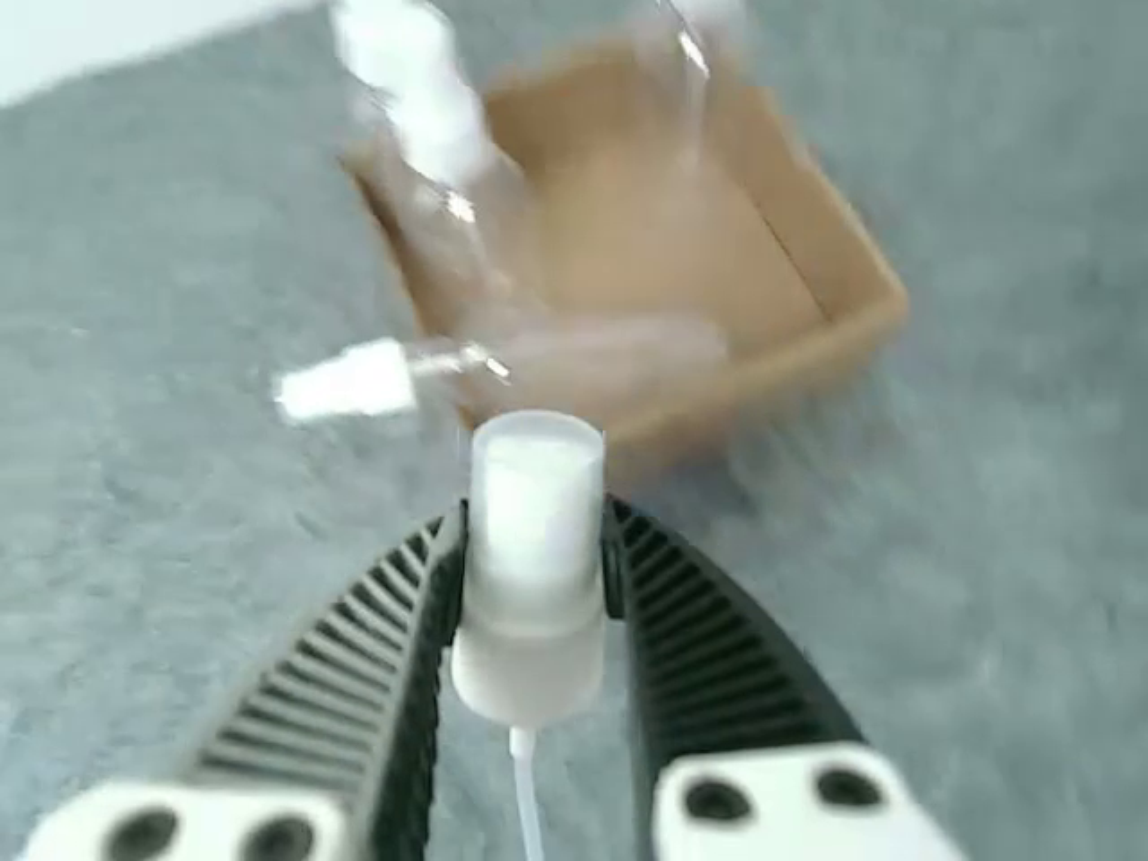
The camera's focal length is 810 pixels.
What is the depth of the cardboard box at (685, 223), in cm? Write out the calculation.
Actual size ~ 10.0 cm
Opposite edges: (546, 295), (809, 160)
Size in the image = sqrt((809 - 546)**2 + (295 - 160)**2) = 296 px
Distance from the camera = focal length * actual size / size in the image = 810 * 10.0 / 296 = 27.4 cm
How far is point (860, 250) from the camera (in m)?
0.259
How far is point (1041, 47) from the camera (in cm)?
30.7
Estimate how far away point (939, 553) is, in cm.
26.7
